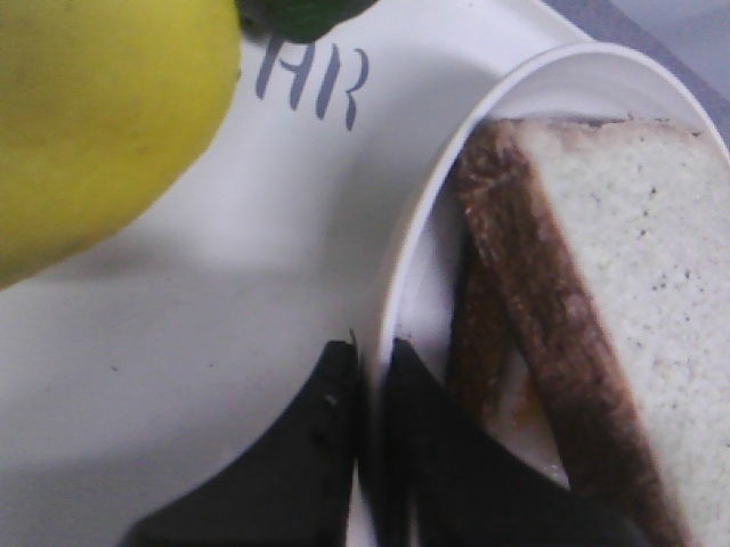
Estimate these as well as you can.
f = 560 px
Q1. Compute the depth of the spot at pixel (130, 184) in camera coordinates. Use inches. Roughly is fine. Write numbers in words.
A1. Four inches

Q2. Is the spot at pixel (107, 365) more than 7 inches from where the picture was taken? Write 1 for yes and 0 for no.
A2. 0

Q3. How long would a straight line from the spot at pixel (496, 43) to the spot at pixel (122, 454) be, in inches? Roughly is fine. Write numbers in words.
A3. Nine inches

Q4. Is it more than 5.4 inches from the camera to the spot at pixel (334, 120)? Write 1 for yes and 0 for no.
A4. 1

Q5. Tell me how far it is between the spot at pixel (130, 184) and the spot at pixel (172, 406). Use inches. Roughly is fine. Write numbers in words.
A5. Three inches

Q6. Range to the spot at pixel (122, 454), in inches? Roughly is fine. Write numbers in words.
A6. Five inches

